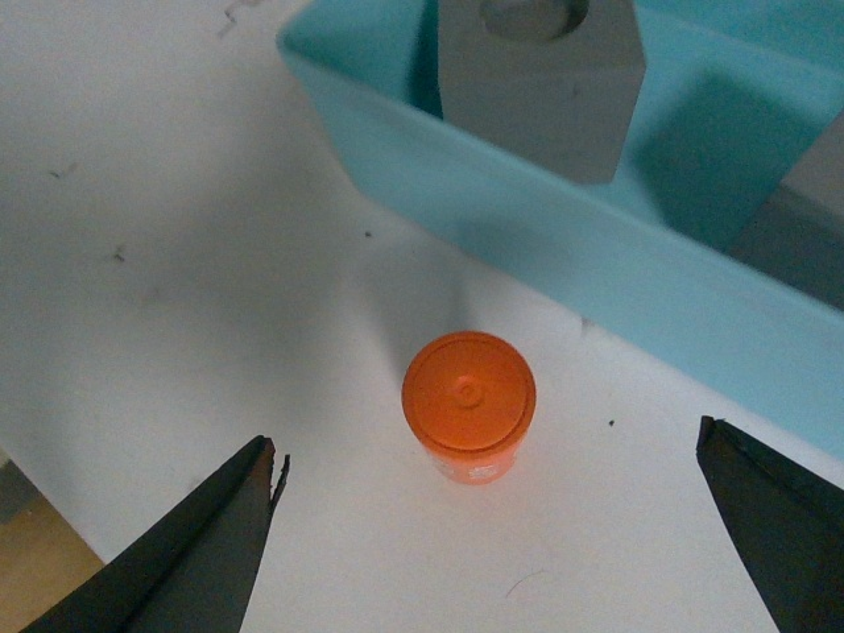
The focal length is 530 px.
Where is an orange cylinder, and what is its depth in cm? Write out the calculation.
Pixel: (467, 389)
Edges: (405, 378), (526, 430)
Span in pixels = √((526 - 405)² + (430 - 378)²) = 132 px
Actual span ≈ 4.5 cm
Depth = focal length · actual span / span in pixels = 530 · 4.5 / 132 = 18.1 cm
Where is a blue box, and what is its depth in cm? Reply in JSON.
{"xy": [743, 86], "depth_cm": 31.4}
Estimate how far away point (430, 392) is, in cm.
18.1
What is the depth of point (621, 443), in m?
0.244
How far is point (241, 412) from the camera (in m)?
0.266
